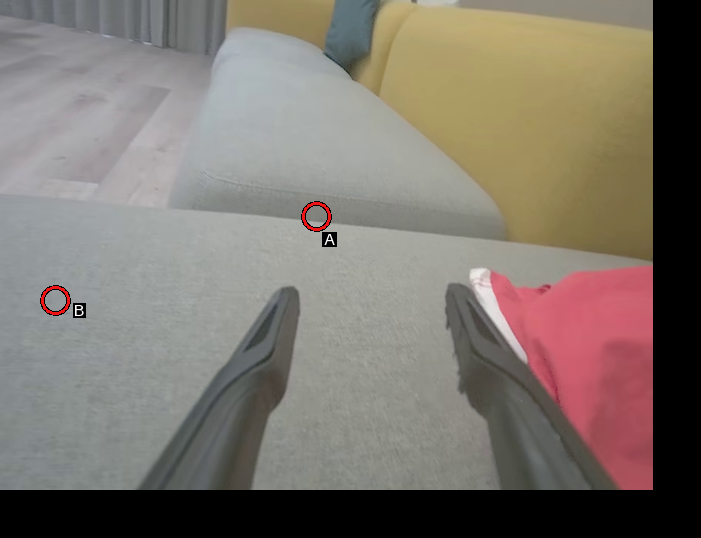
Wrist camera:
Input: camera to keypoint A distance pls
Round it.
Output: ~56 centimetres
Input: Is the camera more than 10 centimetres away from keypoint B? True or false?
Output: true
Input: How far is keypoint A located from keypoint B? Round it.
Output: ~36 centimetres
